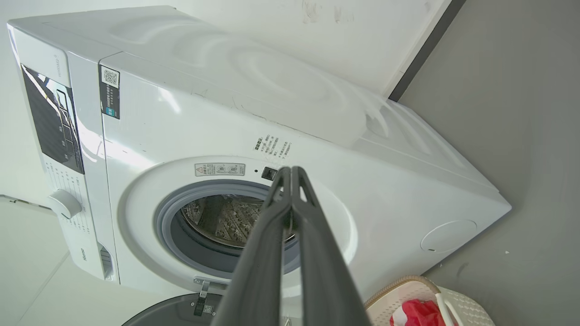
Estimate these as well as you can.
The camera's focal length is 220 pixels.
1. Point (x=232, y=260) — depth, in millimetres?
609mm
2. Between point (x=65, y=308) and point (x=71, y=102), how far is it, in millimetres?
1144mm
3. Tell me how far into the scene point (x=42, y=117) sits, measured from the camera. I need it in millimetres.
309mm
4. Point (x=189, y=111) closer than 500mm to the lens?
yes
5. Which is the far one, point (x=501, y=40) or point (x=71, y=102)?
point (x=501, y=40)
